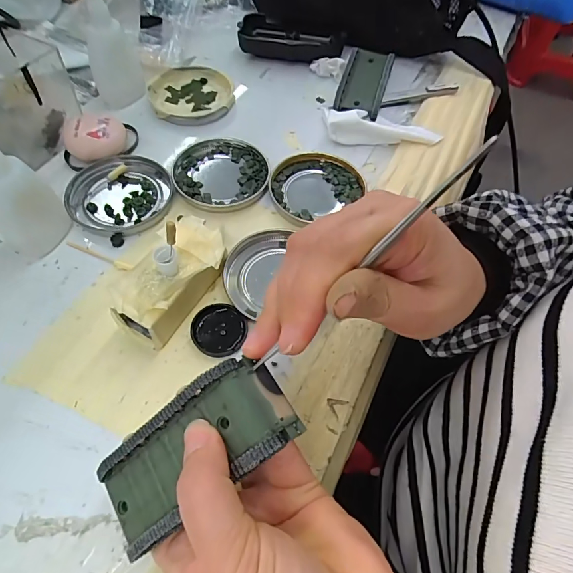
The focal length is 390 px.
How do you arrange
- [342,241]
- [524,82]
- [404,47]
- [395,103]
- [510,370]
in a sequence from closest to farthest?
[342,241] → [510,370] → [395,103] → [404,47] → [524,82]

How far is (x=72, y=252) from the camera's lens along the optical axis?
0.288 metres

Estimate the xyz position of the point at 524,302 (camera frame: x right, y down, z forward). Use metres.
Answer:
(0.123, 0.008, 0.204)

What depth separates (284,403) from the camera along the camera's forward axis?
0.171m

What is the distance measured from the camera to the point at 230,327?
261mm

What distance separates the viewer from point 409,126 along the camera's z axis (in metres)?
0.370

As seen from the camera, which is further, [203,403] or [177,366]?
[177,366]

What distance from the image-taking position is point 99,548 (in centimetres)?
19.9

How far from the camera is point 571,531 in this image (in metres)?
0.139

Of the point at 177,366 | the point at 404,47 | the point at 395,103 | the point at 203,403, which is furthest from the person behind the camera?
the point at 404,47

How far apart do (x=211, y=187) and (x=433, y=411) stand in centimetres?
24.5

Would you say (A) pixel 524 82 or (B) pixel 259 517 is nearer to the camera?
(B) pixel 259 517

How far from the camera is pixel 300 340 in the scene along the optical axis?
0.154 m

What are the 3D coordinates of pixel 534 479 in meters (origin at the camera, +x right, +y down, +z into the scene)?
(0.099, 0.077, 0.157)

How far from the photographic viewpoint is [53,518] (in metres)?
0.204

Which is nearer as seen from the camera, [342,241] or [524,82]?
[342,241]

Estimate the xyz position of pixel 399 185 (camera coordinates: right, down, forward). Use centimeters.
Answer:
(9.6, -8.6, 33.4)

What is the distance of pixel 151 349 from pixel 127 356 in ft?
0.049

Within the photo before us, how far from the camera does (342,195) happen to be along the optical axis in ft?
1.079

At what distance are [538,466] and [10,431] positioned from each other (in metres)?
0.266

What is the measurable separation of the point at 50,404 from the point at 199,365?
0.289 ft

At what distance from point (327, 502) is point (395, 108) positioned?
1.200ft

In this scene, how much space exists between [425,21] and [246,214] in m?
0.313
